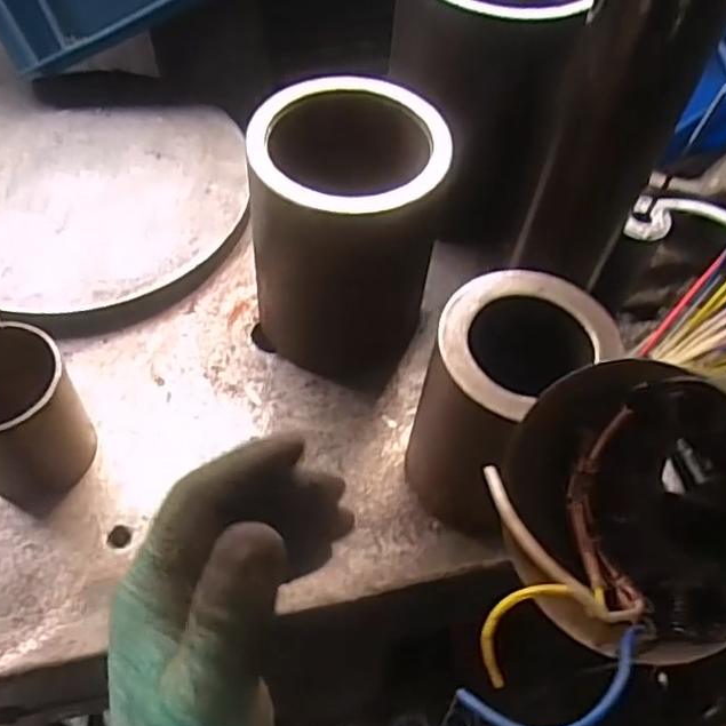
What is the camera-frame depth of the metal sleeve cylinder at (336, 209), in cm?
45.7
